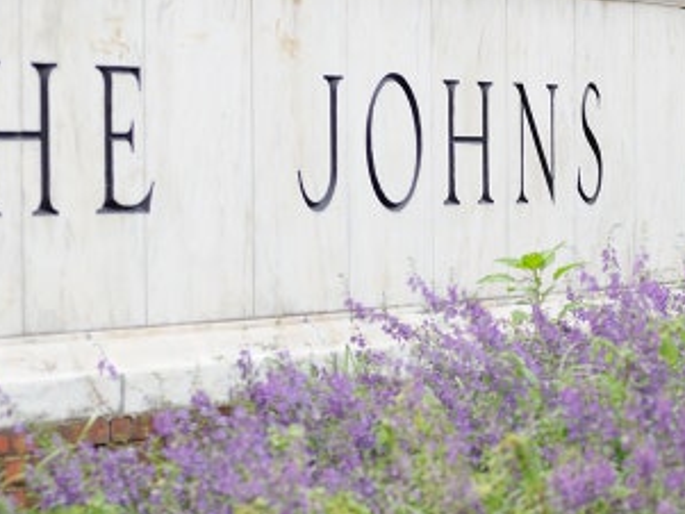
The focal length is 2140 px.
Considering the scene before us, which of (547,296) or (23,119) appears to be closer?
(23,119)

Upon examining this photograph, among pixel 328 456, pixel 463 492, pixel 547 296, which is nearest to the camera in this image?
pixel 463 492

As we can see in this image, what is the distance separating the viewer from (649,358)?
5655 millimetres

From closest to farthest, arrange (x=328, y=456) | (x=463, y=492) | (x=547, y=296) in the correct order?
(x=463, y=492) → (x=328, y=456) → (x=547, y=296)

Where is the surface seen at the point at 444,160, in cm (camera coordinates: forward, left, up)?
(696, -33, 31)

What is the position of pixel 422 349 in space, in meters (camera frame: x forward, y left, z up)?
(6.06, -0.23, -0.26)

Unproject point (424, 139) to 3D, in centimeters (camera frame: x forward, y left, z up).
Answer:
(688, -26, 38)

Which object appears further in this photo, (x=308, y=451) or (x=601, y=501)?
(x=308, y=451)

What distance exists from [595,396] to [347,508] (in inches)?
34.7

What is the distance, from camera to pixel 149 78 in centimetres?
595

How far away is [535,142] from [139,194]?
191 cm

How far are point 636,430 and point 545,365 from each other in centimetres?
108

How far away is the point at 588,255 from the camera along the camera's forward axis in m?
7.72

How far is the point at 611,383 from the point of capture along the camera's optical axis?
5267 mm

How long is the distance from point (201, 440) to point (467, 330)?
2.91 ft

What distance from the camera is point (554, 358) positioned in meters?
6.19

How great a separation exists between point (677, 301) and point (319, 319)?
120cm

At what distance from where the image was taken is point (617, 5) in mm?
7840

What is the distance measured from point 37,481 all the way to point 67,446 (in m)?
0.16

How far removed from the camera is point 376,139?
667 cm

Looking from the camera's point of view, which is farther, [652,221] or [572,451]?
[652,221]

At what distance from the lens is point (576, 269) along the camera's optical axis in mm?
7555

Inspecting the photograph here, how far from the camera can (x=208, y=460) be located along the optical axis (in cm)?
498
